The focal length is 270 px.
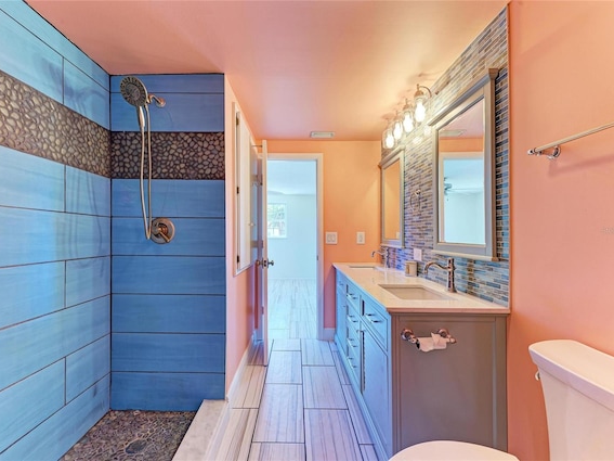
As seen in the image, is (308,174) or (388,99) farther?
(308,174)

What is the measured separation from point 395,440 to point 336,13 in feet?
6.42

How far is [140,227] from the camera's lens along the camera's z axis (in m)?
1.64

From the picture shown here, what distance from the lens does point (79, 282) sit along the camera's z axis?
1382mm

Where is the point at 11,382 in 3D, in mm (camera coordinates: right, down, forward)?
(-1155, 592, 1014)

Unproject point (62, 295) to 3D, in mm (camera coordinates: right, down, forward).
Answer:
(-1184, 314, 1268)

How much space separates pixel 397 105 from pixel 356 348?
187 centimetres

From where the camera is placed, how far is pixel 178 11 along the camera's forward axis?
47.1 inches

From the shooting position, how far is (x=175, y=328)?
165cm

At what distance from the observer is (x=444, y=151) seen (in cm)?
181

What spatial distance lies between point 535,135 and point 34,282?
7.19 ft

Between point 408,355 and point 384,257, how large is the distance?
1.61 meters

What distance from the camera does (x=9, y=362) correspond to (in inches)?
39.6

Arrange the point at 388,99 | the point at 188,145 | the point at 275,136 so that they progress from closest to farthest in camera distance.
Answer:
1. the point at 188,145
2. the point at 388,99
3. the point at 275,136

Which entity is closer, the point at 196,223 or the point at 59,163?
the point at 59,163

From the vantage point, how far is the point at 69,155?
4.33ft

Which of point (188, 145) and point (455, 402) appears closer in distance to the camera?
point (455, 402)

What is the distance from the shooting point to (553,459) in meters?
0.91

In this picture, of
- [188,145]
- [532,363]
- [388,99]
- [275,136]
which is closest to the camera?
[532,363]

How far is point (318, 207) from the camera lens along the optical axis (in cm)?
301

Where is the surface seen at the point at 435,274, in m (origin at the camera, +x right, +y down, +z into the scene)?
(0.89, 0.31, 1.96)

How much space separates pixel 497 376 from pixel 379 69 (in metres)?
1.74

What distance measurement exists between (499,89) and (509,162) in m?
0.37
